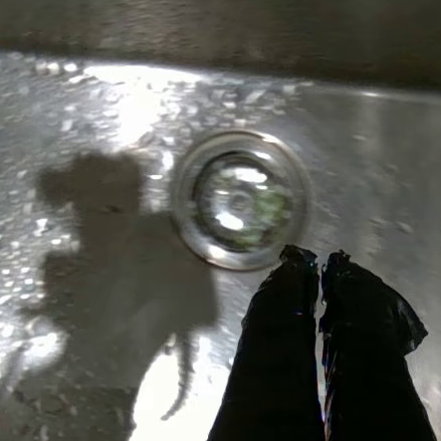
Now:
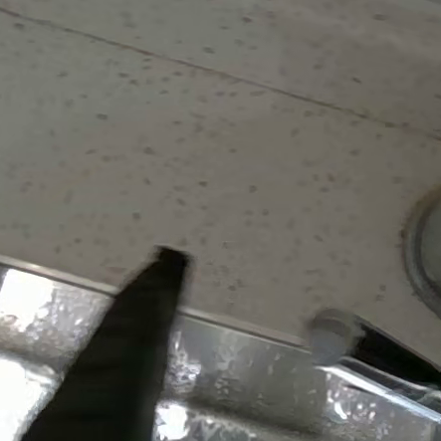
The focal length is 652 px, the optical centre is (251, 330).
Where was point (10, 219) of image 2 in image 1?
out of view
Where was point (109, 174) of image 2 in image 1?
out of view
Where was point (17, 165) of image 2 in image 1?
out of view
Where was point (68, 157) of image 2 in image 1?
out of view
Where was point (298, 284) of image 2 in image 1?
out of view
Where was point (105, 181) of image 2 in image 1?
out of view
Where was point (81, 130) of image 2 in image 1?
out of view
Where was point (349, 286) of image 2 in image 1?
out of view
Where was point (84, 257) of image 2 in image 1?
out of view
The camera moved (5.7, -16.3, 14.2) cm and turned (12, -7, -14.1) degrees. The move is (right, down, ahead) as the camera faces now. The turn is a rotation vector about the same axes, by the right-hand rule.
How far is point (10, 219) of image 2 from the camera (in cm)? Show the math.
Match in image 1: out of view, so can't triangulate
Depth by eye ≈ 24.4 cm
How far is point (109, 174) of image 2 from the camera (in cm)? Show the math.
Match in image 1: out of view, so can't triangulate
Depth by eye ≈ 25.2 cm
